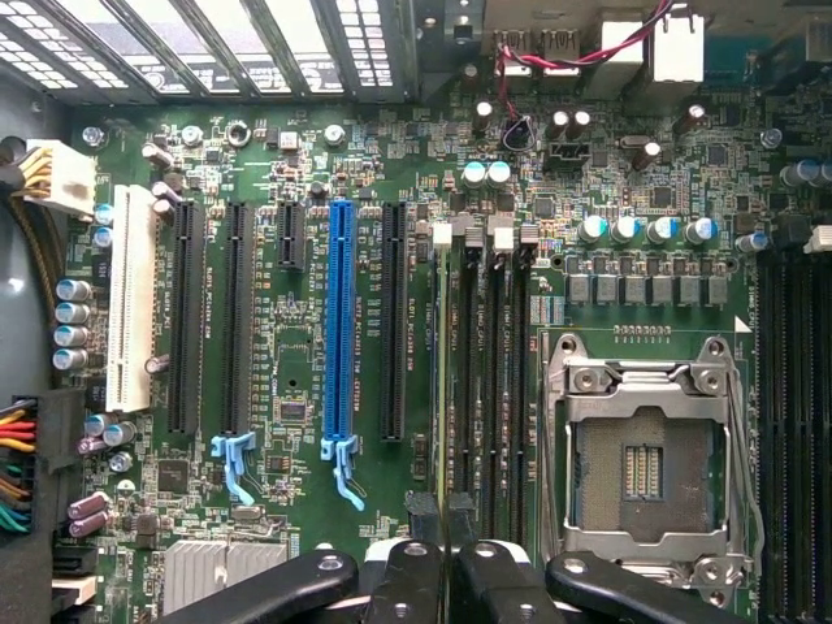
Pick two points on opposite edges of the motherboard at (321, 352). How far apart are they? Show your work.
Physical span ≈ 27.4 cm
Endpoints: (65, 353), (758, 351)
Span in pixels = √((758 - 65)² + (353 - 351)²) = 693 px
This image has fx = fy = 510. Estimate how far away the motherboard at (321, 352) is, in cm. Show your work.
Distance from the camera = focal length · physical span / span in pixels = 510 · 27.4 / 693 = 20.2 cm
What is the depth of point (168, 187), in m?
0.21
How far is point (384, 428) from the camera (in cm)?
19.8
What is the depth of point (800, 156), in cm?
20.1
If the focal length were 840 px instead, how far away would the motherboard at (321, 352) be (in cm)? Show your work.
Distance from the camera = focal length · physical span / span in pixels = 840 · 27.4 / 693 = 33.2 cm
